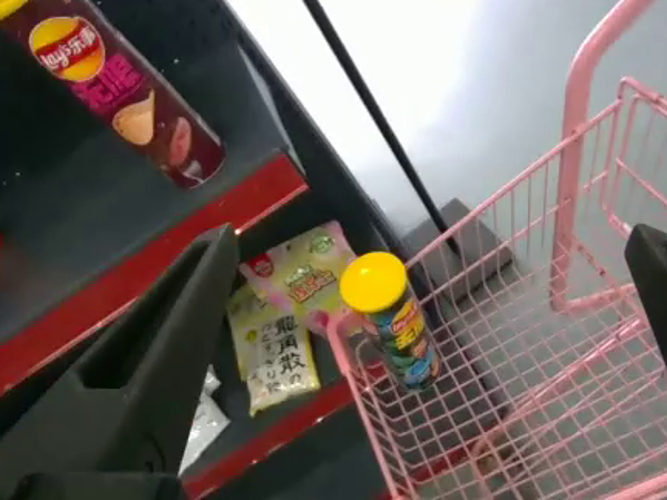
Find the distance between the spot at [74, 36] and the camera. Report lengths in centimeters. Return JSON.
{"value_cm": 42.2}
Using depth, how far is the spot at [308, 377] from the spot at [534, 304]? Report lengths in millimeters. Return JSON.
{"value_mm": 707}
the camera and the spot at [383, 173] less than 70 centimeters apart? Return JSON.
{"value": false}
